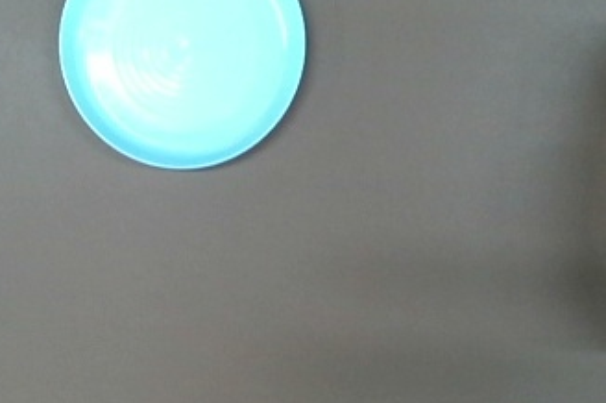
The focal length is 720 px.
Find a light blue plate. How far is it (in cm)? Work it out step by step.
Position in the image: (180, 24)
Opposite edges: (60, 43), (303, 43)
Size in pixels = 303 - 60 = 243 px
Physical size ≈ 18.4 cm
Depth = focal length × physical size / size in pixels = 720 × 18.4 / 243 = 54.5 cm
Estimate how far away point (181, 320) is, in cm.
57.6
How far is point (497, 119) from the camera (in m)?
0.55
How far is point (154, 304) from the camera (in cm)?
57.6
